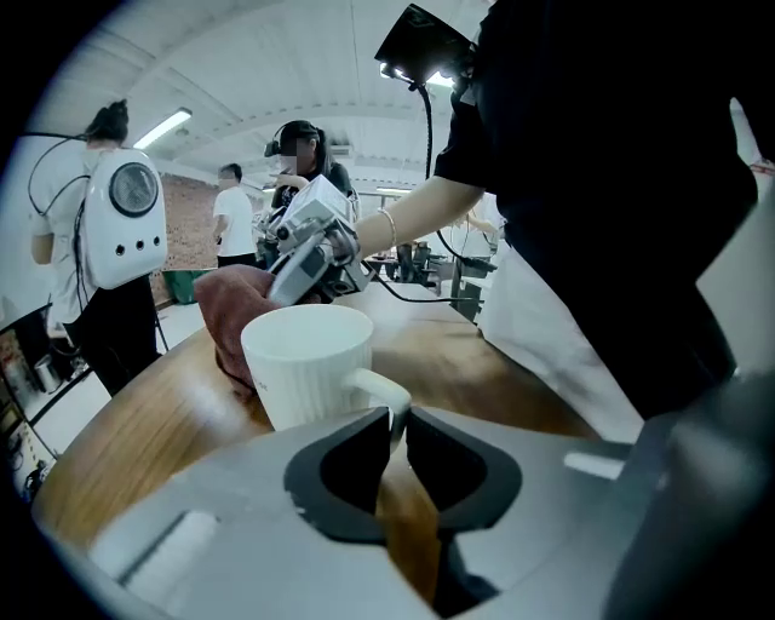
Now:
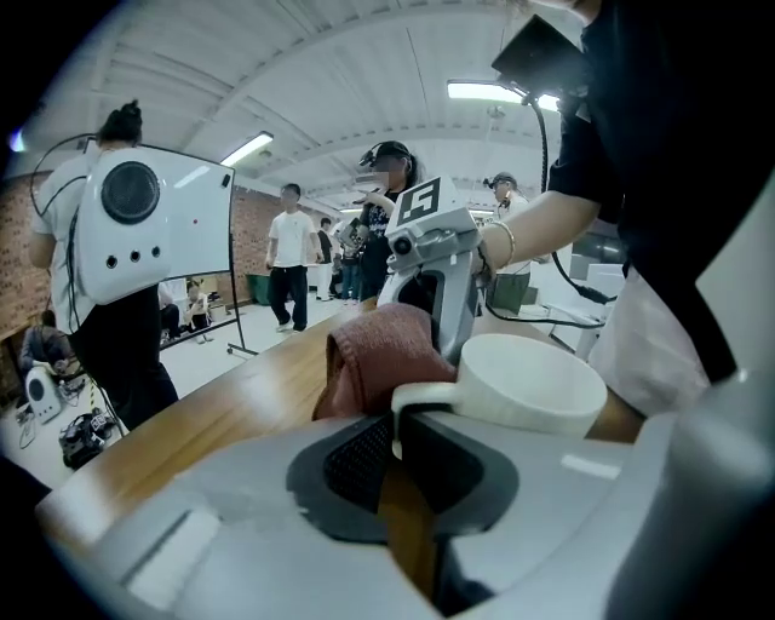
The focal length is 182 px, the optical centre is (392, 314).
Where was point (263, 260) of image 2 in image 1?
[182, 253]
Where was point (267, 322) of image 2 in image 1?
[192, 323]
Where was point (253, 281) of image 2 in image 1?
[170, 278]
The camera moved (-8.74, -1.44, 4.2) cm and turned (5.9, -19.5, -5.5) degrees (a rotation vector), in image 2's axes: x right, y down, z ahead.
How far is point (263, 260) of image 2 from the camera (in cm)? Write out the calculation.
Match in image 1: (182, 253)
Lens distortion: too large to triangulate
Depth by eye ≈ 360.9 cm
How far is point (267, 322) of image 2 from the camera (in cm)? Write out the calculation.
Match in image 1: (192, 323)
Lens distortion: too large to triangulate
Depth by eye ≈ 251.2 cm
